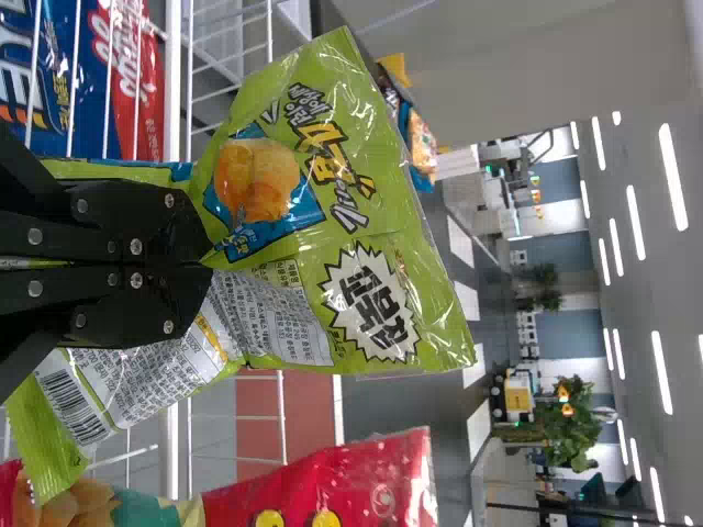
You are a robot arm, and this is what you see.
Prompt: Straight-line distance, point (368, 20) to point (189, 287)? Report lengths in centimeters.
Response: About 170.5 centimeters.

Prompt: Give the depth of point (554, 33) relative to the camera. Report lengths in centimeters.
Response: About 145.4 centimeters.

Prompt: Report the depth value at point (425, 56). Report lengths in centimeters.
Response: About 160.2 centimeters.

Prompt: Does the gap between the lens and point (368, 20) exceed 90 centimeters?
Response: Yes.

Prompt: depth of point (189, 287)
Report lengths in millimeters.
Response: About 155 millimeters.

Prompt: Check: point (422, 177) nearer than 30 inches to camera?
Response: No.

